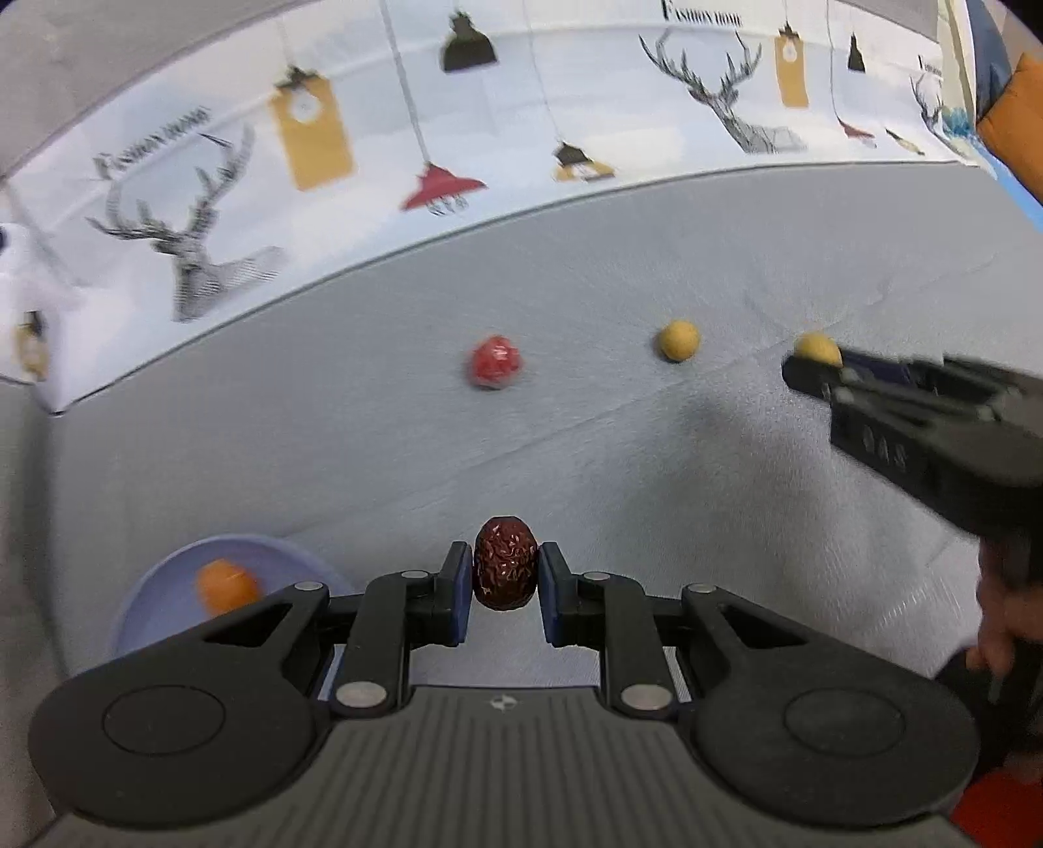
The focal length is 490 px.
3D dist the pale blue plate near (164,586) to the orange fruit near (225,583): 5.5 cm
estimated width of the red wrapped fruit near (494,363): 3.4 cm
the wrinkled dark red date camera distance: 13.1 cm
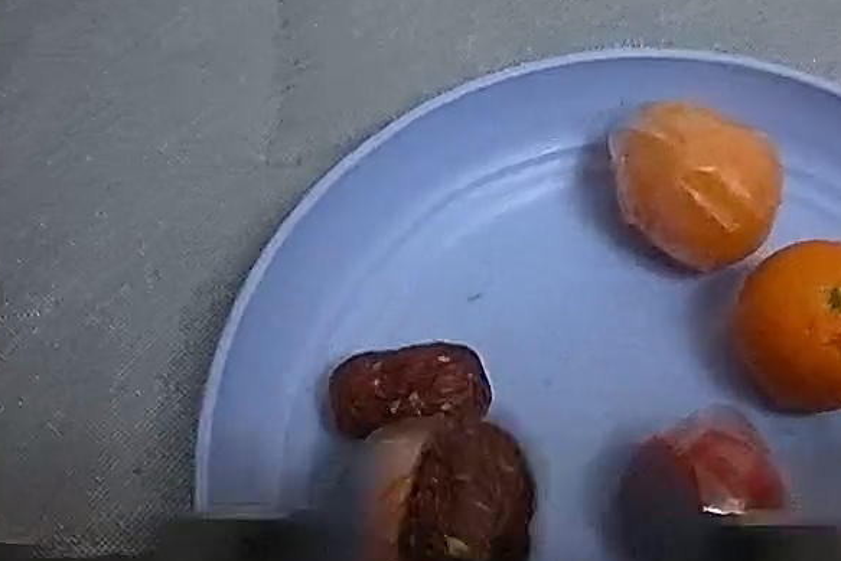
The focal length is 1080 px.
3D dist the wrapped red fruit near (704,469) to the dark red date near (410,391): 5.9 cm
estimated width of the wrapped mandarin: 4.0 cm
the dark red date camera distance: 20.8 cm
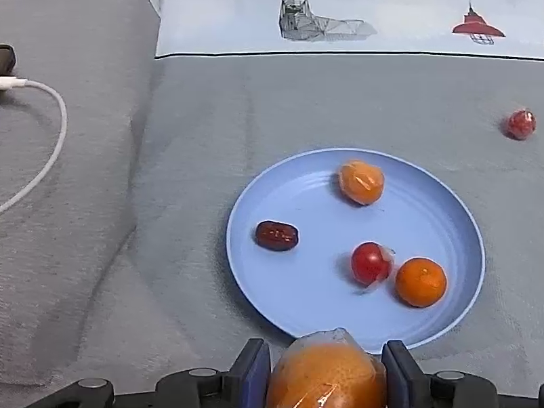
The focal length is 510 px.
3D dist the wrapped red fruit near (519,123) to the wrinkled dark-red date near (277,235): 28.8 cm
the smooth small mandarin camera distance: 35.3 cm
